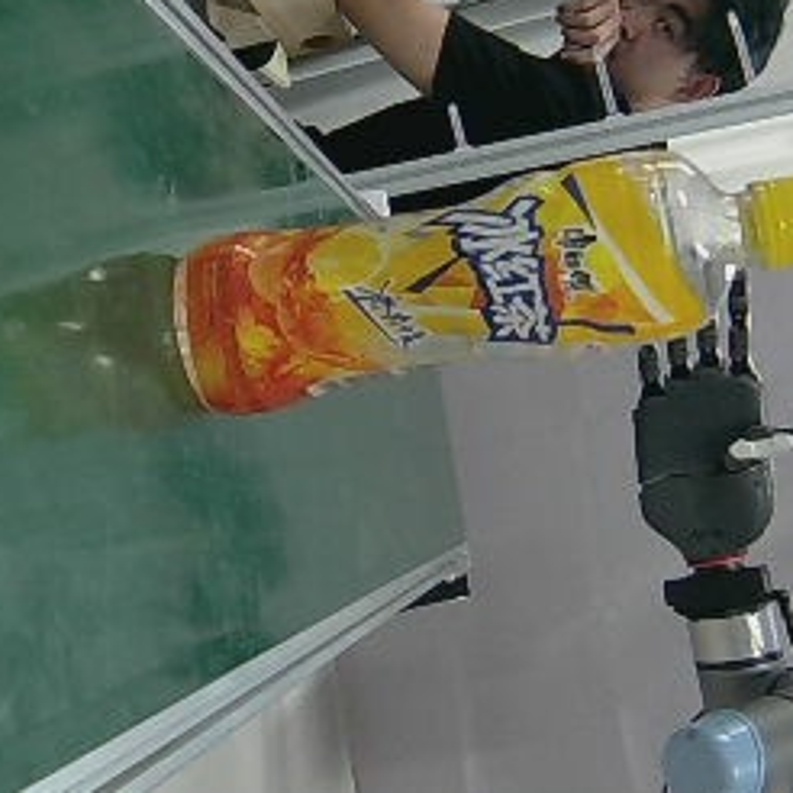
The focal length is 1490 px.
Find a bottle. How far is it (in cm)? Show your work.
Pixel: (617, 246)
Endpoints: (483, 198), (510, 350)
Apparent size = √((510 - 483)² + (350 - 198)²) = 154 px
Physical size ≈ 5.6 cm
Distance from the camera = focal length · physical size / apparent size = 1490 · 5.6 / 154 = 54.2 cm
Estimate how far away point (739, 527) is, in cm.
123.3
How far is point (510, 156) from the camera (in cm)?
167.2
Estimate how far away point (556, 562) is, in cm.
162.3
